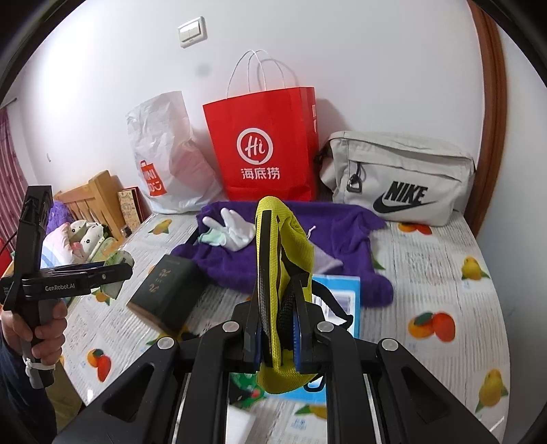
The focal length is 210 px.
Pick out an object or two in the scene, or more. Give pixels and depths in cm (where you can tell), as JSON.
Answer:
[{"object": "yellow pouch", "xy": [290, 239], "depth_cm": 11.8}, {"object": "wooden headboard", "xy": [92, 201]}, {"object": "dark green book", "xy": [164, 293], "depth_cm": 26.2}]

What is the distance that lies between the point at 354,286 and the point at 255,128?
0.35 meters

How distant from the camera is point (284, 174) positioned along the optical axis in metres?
0.45

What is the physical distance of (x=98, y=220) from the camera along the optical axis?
0.99 m

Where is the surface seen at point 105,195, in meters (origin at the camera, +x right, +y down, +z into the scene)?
(-0.826, -0.179, 0.749)

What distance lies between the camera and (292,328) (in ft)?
0.31

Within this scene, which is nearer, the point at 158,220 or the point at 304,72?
the point at 304,72

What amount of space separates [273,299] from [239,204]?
0.42m

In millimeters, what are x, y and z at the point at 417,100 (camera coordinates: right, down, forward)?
(336, -318, 350)

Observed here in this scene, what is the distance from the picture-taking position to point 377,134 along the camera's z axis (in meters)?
0.37

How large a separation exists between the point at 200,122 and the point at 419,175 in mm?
593

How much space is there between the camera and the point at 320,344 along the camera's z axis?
2.78 inches

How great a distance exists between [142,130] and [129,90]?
38.1cm

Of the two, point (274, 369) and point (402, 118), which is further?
point (402, 118)

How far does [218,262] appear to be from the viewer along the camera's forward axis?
0.38 meters

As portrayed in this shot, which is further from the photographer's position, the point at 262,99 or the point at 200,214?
the point at 200,214

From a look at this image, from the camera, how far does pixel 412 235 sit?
37.3 cm

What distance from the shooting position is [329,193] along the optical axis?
0.52m
